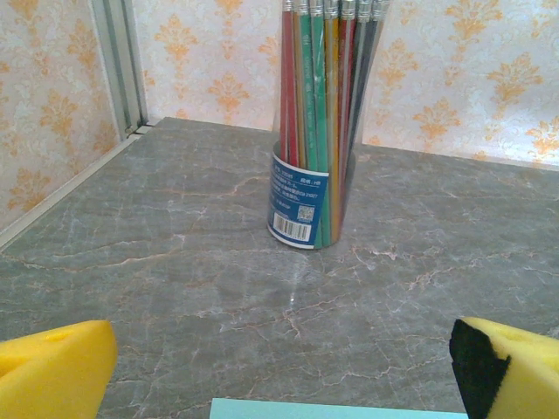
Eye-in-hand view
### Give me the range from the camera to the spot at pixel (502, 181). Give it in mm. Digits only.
403

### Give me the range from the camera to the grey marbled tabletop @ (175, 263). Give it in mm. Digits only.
263

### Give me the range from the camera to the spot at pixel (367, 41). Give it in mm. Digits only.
201

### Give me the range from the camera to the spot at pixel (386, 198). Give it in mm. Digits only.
356

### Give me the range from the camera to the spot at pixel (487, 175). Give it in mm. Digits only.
413

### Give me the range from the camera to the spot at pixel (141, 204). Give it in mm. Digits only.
320

